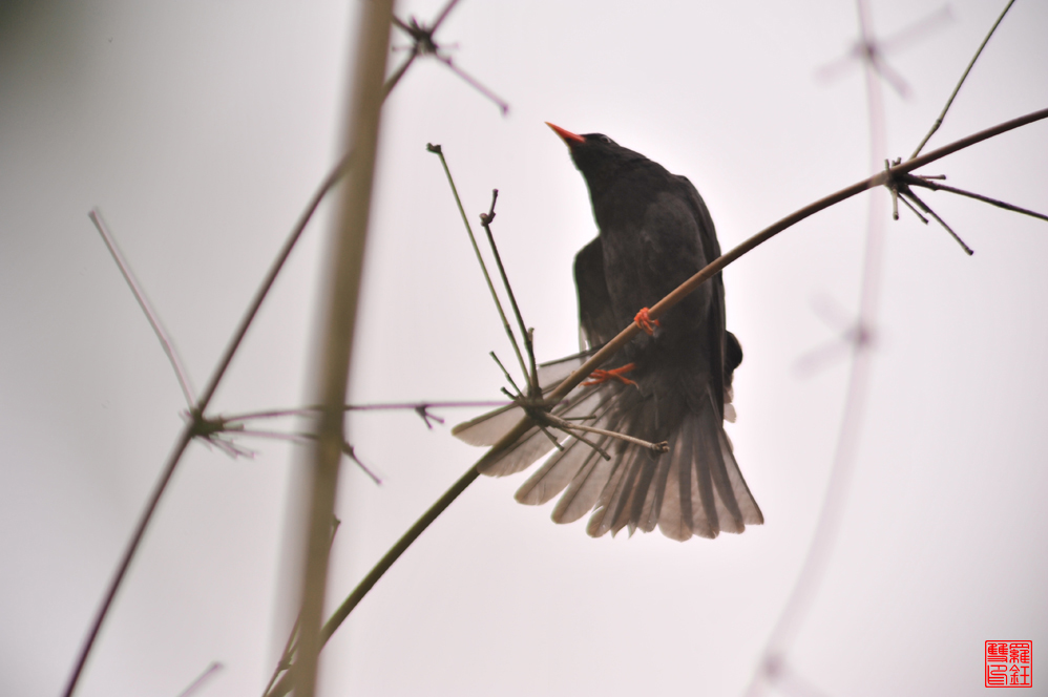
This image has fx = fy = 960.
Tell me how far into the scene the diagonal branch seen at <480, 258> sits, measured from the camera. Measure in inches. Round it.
20 in
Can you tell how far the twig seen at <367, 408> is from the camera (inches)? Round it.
18 in
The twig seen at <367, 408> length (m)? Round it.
0.14 m
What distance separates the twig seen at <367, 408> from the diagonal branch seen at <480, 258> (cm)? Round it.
11 cm
